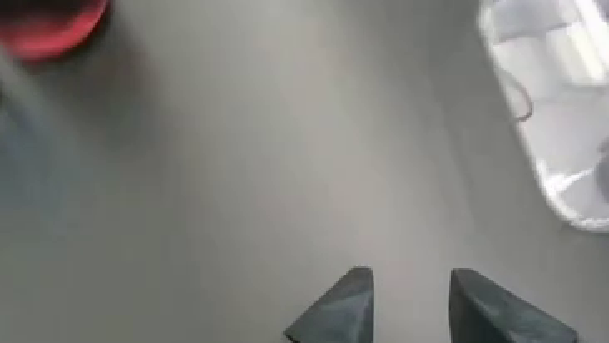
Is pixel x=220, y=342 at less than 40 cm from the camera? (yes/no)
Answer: Yes
